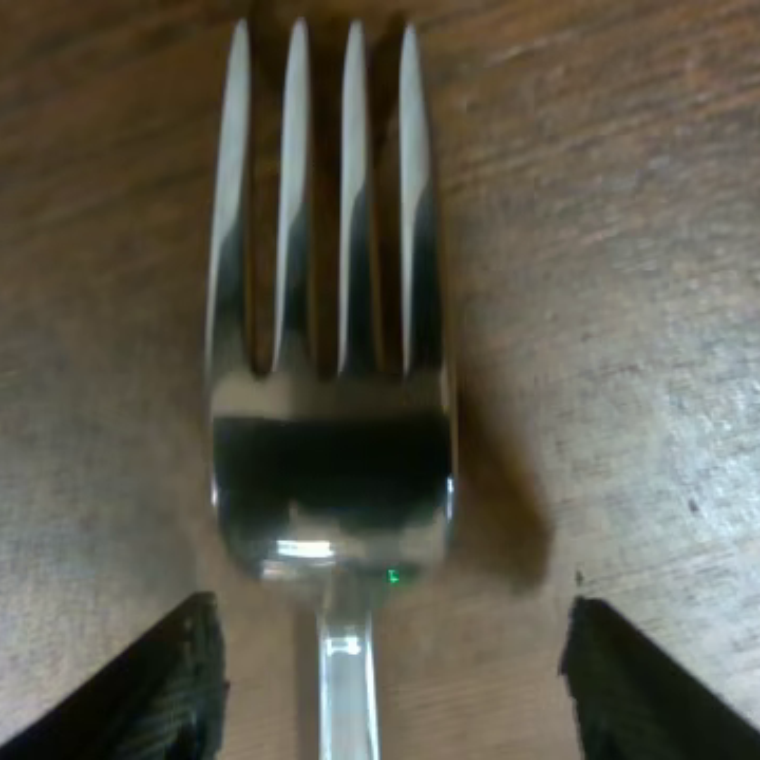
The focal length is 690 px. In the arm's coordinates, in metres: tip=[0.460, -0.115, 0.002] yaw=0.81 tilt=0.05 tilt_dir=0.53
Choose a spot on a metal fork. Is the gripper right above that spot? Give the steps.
Metal fork: at (334, 454)
Spot straight below the gripper: (389, 582)
Error right in the picture ≈ -0.006 m
Error up in the picture ≈ 0.033 m
Picture right, in the arm's axes = (cos(yaw), sin(yaw)) = (cos(0.81), sin(0.81)) = (0.689, 0.724)
Picture up, in the arm's axes = (-sin(yaw), cos(yaw)) = (-0.724, 0.689)
Move = error right × picture right + error up × picture up = -0.006 × (0.689, 0.724) + 0.033 × (-0.724, 0.689) = (-0.028, 0.018) m
New position = tip + move = (0.460, -0.115) + (-0.028, 0.018) = (0.432, -0.097) m
Distance to move = √((-0.028)² + 0.018²) = 0.033 m
Lined up (within 0.02 m)? 0.033 ≥ 0.02, so no
